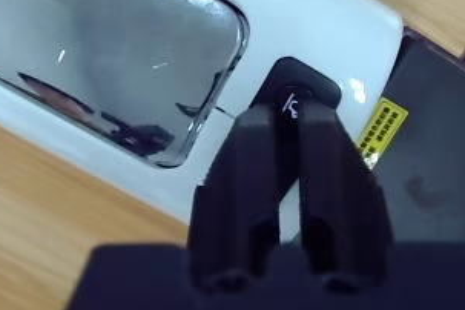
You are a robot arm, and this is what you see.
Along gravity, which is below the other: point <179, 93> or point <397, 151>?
point <397, 151>

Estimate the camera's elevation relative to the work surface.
0.344 m

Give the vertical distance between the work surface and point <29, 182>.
0.000 m

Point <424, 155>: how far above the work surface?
0.169 m

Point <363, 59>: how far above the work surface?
0.215 m

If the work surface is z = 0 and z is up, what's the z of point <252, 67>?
0.222 m

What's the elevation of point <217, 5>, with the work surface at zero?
0.219 m

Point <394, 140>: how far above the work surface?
0.169 m

